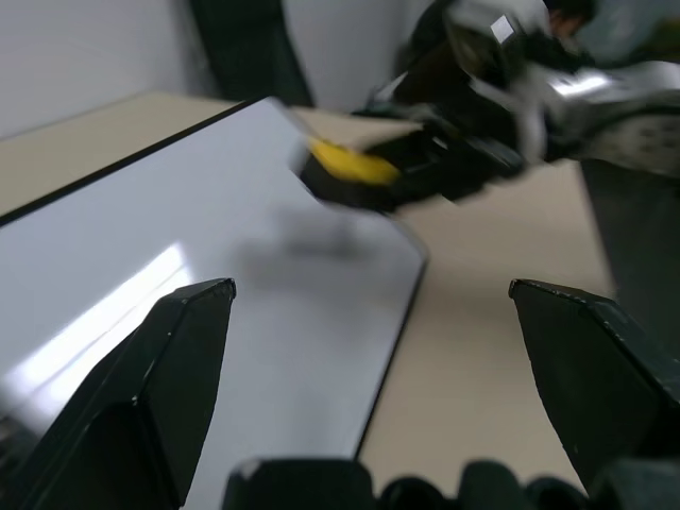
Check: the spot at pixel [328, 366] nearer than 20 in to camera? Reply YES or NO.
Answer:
YES
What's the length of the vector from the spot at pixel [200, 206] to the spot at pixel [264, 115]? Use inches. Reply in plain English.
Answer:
Close to 4.7 in.
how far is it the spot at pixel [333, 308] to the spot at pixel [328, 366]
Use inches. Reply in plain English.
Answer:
I'd say 1.6 in.
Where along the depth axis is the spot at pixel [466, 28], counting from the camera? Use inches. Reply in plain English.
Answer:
Looks like 8.1 in.
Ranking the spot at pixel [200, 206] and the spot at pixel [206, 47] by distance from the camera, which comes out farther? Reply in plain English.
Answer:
That would be the spot at pixel [206, 47].
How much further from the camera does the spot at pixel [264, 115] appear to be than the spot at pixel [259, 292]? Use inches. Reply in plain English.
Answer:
Looks like 3.4 in.
